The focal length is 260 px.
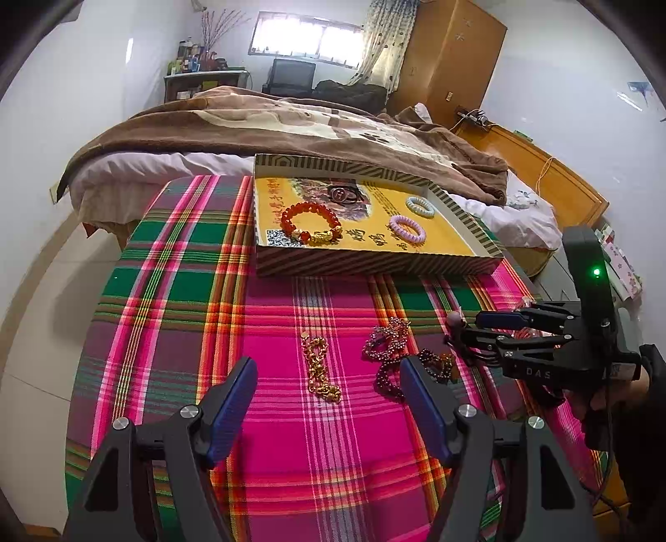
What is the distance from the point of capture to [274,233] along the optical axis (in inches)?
10.27

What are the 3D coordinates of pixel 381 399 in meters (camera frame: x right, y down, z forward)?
(0.036, 0.076, 0.167)

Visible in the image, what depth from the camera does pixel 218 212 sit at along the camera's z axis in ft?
0.887

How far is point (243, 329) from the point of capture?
0.181 metres

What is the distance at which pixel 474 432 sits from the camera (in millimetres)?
62

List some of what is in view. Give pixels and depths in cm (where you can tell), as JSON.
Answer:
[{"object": "red bracelet", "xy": [310, 223]}, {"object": "tray", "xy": [375, 265], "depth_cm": 24.0}, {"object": "plaid cloth", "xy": [175, 292], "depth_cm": 18.5}]

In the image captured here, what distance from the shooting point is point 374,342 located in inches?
7.59

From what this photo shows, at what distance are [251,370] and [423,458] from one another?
0.131 m

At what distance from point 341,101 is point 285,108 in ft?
3.900

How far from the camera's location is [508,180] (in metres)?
1.046

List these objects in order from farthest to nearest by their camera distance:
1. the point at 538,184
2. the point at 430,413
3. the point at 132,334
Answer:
1. the point at 538,184
2. the point at 132,334
3. the point at 430,413

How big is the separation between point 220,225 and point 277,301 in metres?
0.121

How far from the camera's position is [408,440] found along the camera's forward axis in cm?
14.9

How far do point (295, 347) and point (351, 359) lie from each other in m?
0.042

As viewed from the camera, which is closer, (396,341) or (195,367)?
(195,367)

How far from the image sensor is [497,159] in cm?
108.9

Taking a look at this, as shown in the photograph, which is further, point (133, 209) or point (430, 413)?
point (133, 209)

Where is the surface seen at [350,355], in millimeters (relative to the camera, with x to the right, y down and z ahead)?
(15, 47, 188)
